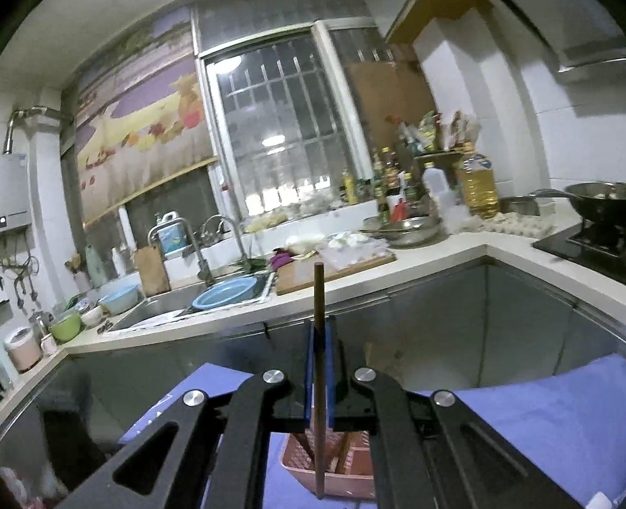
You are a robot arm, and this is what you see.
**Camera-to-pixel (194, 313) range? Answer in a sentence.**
The z-distance from the camera to pixel (194, 313) is 78.8 cm.

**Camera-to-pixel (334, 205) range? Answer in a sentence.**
The z-distance from the camera to pixel (334, 205) is 124.2 cm.

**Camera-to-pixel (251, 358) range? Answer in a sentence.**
The z-distance from the camera to pixel (251, 358) is 76.0 cm.

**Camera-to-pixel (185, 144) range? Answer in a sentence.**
The z-distance from the camera to pixel (185, 144) is 116.2 cm.

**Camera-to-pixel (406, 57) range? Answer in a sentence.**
The z-distance from the camera to pixel (406, 57) is 111.0 cm.

